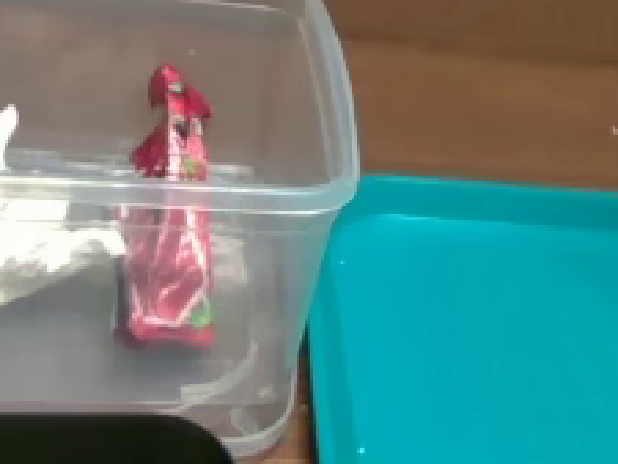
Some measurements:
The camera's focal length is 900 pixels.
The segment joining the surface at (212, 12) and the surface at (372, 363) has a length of 17 cm.
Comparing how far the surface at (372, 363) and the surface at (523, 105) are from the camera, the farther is the surface at (523, 105).
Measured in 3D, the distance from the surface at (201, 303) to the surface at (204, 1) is 17 cm.
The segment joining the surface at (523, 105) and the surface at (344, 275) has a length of 23 cm.
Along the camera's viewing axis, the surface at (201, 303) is 27 cm out.
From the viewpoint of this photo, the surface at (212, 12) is 39 cm away.
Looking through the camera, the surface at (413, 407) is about 33 cm away.
